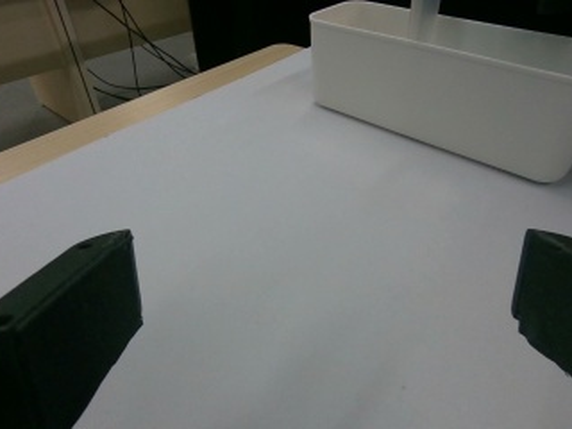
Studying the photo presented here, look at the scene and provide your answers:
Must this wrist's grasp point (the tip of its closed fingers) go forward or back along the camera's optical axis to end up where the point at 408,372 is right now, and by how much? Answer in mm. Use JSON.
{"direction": "forward", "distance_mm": 97}

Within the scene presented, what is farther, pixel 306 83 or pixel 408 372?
pixel 306 83

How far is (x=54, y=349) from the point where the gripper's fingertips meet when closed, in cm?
7.2

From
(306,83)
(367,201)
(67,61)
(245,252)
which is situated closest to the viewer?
(245,252)

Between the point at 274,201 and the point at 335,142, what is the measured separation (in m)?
0.115

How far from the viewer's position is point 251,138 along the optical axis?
15.81 inches

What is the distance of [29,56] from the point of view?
1401mm

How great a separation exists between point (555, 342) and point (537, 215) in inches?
10.44

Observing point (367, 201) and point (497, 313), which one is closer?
point (497, 313)

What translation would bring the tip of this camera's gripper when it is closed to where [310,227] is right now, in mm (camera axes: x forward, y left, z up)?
(186, -6, -3)

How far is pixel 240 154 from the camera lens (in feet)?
1.245

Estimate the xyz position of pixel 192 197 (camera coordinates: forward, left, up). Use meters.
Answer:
(0.327, 0.078, 0.014)

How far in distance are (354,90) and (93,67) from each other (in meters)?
2.053

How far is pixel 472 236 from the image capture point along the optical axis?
11.44 inches

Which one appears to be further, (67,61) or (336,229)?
(67,61)

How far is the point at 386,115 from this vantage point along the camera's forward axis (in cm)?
38.8

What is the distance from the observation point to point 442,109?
34.5cm

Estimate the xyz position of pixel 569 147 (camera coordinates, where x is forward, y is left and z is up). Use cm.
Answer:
(30.0, -22.5, 5.3)

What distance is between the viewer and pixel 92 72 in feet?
6.638

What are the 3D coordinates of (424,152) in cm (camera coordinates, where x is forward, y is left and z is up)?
(37.8, -13.6, 6.1)

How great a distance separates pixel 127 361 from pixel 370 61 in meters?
0.321

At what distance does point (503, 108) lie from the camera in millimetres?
311

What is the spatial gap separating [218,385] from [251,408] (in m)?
0.022

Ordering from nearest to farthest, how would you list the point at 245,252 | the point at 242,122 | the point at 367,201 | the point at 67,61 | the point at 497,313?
the point at 497,313
the point at 245,252
the point at 367,201
the point at 242,122
the point at 67,61

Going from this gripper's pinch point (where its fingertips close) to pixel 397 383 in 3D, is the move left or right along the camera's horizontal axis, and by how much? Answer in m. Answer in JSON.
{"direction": "right", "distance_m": 0.048}

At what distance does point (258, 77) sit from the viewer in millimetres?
529

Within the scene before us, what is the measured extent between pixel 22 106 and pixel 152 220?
2088 mm
